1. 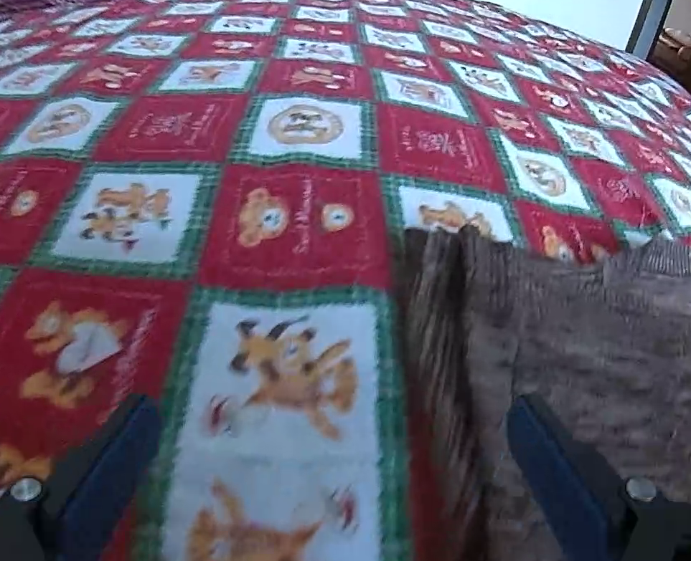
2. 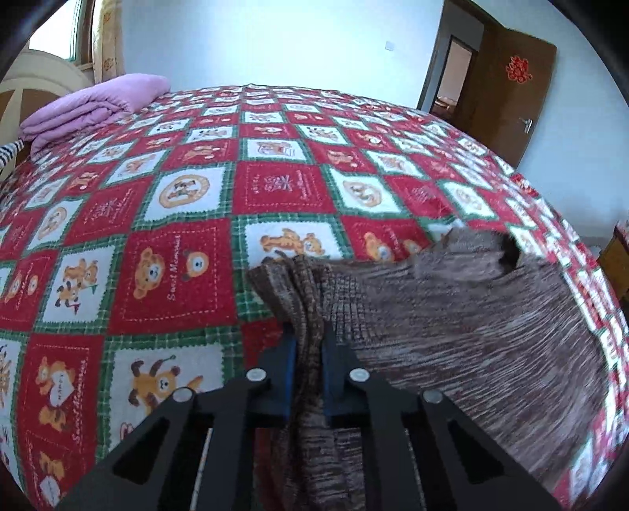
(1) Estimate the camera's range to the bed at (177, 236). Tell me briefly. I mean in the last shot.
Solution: Around 16.8 centimeters.
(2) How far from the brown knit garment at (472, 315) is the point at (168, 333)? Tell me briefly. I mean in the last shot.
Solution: Estimated: 20.9 centimeters.
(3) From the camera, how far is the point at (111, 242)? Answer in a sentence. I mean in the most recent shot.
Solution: The depth is 15.6 centimeters.
